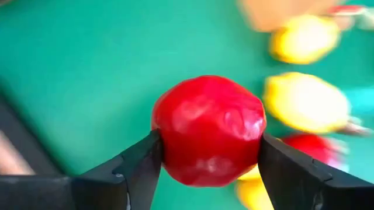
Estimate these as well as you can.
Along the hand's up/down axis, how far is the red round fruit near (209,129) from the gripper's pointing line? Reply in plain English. Around 1.6 centimeters up, I think.
